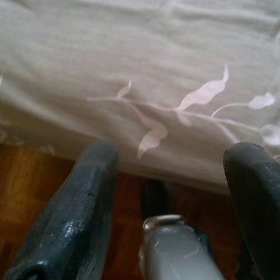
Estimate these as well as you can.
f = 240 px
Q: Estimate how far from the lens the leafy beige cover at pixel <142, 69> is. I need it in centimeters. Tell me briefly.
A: The camera sees the leafy beige cover at pixel <142, 69> at a depth of 24.9 cm.
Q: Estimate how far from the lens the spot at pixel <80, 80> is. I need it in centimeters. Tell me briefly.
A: The camera sees the spot at pixel <80, 80> at a depth of 25.2 cm.
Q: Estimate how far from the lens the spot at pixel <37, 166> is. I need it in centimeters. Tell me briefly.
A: The camera sees the spot at pixel <37, 166> at a depth of 80.4 cm.
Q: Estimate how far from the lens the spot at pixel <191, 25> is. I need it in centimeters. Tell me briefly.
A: The camera sees the spot at pixel <191, 25> at a depth of 25.2 cm.
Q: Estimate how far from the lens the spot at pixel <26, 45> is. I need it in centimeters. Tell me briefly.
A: The camera sees the spot at pixel <26, 45> at a depth of 25.6 cm.
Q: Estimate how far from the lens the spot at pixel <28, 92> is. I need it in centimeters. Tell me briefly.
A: The camera sees the spot at pixel <28, 92> at a depth of 26.1 cm.
